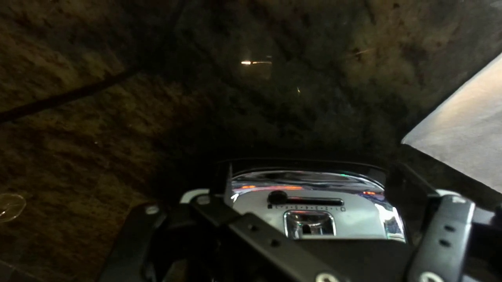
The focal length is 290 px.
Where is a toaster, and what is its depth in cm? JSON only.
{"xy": [363, 221], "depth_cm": 20.0}
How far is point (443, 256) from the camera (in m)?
0.078
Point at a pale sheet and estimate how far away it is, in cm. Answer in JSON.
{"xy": [462, 129], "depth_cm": 22.8}
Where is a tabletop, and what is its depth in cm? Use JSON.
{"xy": [97, 149], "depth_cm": 24.6}
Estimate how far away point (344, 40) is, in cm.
18.2
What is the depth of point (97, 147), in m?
0.245
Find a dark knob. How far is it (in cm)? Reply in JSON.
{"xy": [277, 197], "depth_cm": 20.5}
